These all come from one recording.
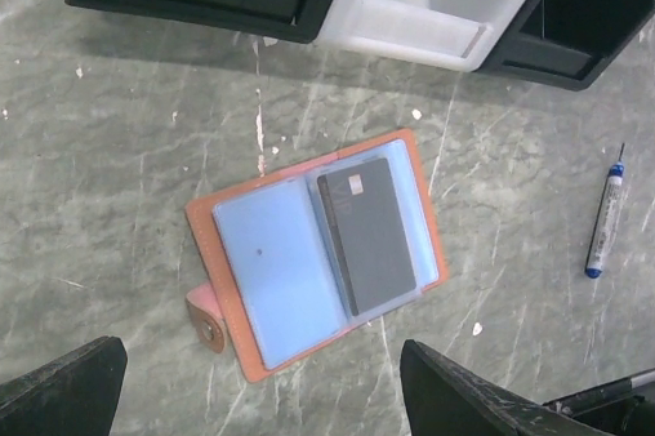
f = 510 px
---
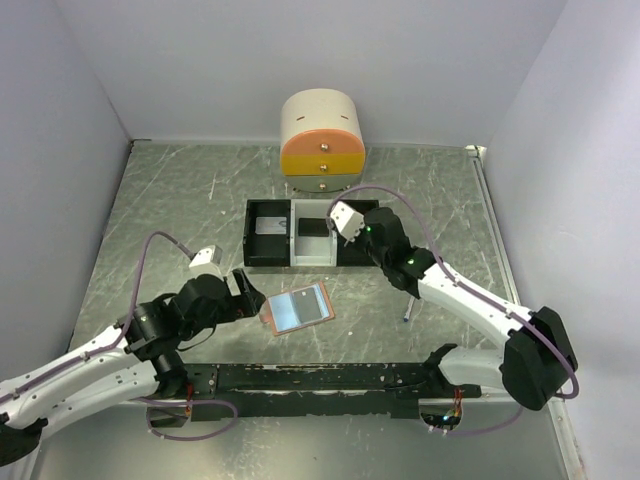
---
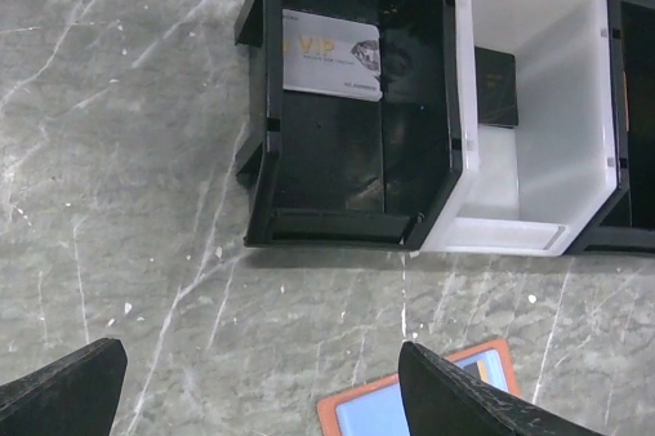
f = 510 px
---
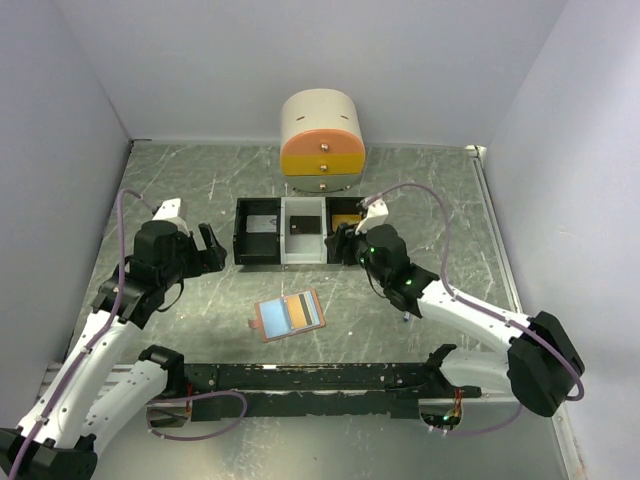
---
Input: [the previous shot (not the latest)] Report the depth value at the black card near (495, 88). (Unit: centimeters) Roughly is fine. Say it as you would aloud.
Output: Forty centimetres.
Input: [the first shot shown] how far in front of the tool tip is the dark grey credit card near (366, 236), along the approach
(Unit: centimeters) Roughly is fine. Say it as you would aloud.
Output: Fourteen centimetres.
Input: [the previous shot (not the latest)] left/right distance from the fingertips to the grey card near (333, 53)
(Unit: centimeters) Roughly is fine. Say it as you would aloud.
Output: Right by three centimetres.
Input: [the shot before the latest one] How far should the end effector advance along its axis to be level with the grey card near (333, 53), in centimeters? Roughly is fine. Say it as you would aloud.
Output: Twenty-eight centimetres.
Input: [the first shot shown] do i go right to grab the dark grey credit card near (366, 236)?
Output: Yes.
